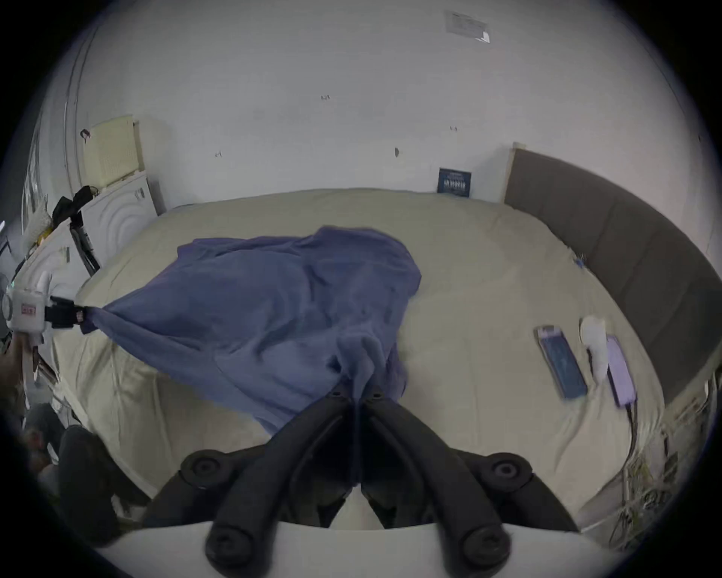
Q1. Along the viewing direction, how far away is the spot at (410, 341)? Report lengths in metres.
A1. 0.287 m

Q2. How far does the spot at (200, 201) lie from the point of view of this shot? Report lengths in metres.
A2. 1.038 m

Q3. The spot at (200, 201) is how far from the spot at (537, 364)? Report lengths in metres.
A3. 1.668 m

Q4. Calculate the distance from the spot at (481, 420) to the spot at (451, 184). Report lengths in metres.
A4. 1.073 m

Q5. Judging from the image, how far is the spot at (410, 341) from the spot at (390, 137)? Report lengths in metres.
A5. 0.959 m

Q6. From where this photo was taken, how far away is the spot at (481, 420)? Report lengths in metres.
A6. 0.198 m

